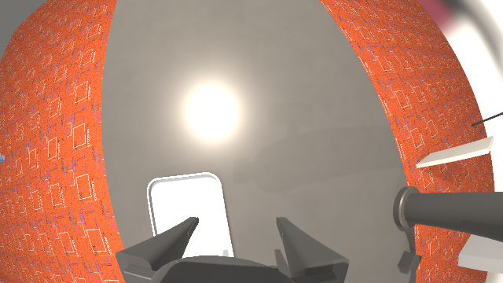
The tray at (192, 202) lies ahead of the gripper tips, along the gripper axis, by 0.120 m.
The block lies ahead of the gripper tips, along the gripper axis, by 0.088 m.
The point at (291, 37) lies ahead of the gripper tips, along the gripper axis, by 0.212 m.
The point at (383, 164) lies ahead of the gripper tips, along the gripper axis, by 0.162 m.
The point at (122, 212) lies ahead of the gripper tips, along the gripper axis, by 0.107 m.
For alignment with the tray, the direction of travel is left.
